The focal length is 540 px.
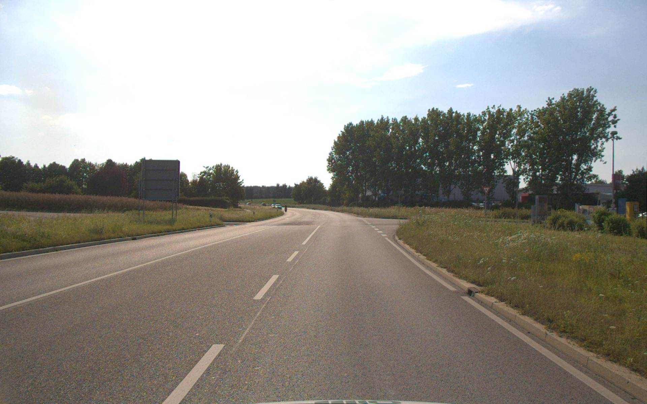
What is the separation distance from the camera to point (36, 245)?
15955mm

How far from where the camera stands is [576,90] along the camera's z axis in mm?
76749

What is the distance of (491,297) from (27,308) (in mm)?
7058

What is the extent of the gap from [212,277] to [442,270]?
5.15 meters

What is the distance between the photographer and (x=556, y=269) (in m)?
10.5

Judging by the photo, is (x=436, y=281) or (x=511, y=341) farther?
(x=436, y=281)

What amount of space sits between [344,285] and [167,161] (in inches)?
1126

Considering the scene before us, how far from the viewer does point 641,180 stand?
6777 cm

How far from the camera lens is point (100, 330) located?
6588 millimetres

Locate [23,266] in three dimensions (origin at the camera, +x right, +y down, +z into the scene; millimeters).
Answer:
(-7317, 1548, 13040)

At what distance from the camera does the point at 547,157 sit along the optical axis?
7835 cm

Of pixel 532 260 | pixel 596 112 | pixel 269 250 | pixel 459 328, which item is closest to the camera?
pixel 459 328

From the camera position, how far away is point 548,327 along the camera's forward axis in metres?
6.63

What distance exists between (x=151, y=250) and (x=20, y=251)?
3.74 m

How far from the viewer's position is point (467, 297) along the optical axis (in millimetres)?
9213

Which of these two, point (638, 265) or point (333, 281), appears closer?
point (638, 265)

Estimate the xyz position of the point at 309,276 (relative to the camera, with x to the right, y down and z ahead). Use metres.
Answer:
(-0.41, 1.59, 11.64)

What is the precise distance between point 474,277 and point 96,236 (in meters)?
15.2

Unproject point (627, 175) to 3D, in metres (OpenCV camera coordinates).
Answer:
(37.96, -2.86, 69.05)

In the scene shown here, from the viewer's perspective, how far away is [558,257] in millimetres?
10981

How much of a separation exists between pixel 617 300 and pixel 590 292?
1134mm

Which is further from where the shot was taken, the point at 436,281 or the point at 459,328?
the point at 436,281

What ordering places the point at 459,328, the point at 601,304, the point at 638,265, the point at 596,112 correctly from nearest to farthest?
the point at 459,328 → the point at 601,304 → the point at 638,265 → the point at 596,112
